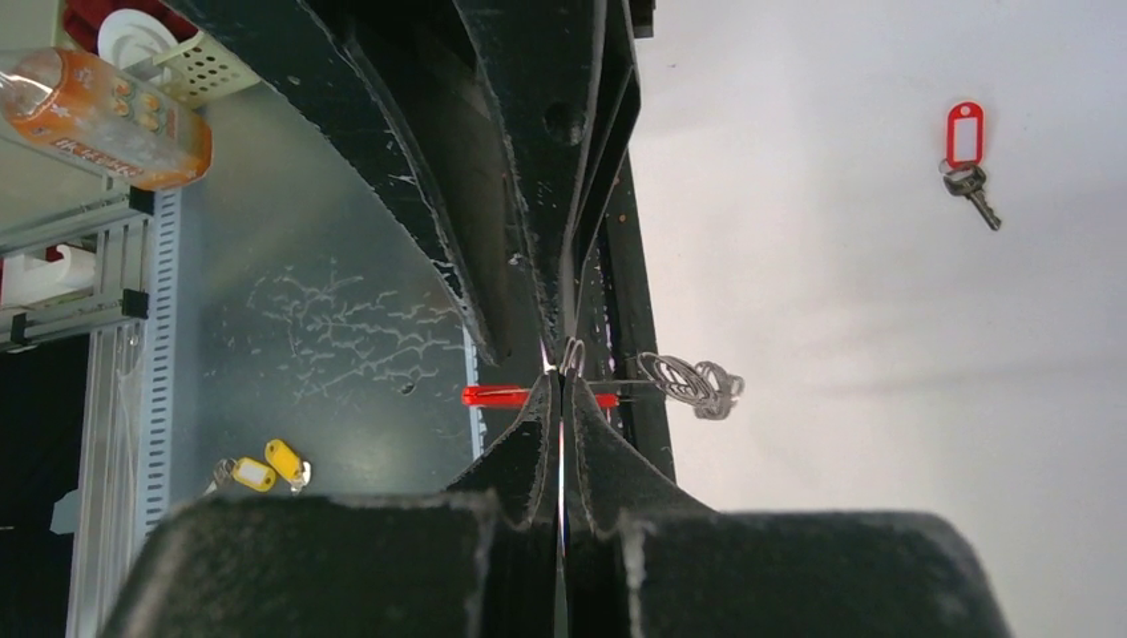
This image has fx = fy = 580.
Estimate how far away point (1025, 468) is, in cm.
37.3
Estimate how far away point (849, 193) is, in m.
0.436
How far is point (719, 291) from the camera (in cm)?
45.3
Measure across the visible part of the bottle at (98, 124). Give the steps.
Physical span ≈ 9.6 cm
Edges: (82, 162), (121, 72)
Apparent span = √((121 − 82)² + (162 − 72)²) = 98 px
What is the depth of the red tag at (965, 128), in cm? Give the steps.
Physical span ≈ 4.4 cm
Edges: (965, 103), (965, 162)
Apparent span = 162 − 103 = 59 px
Distance from the camera = focal length × physical span / apparent span = 580 × 4.4 / 59 = 43.3 cm
